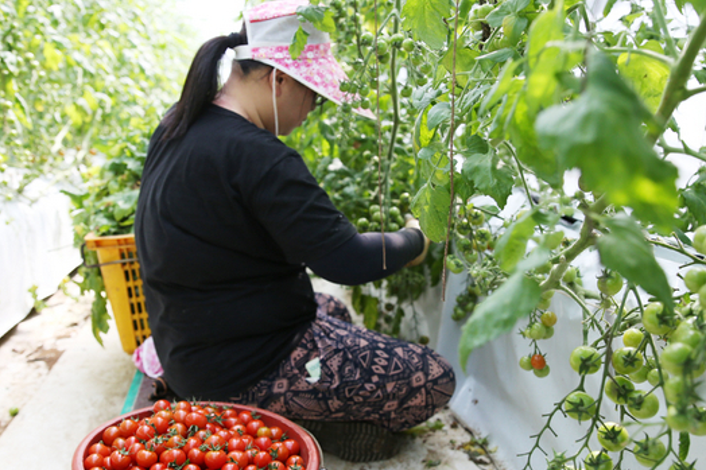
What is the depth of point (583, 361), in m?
0.671
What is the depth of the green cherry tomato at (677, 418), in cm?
46.9
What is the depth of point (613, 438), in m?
0.638
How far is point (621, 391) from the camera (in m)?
0.662
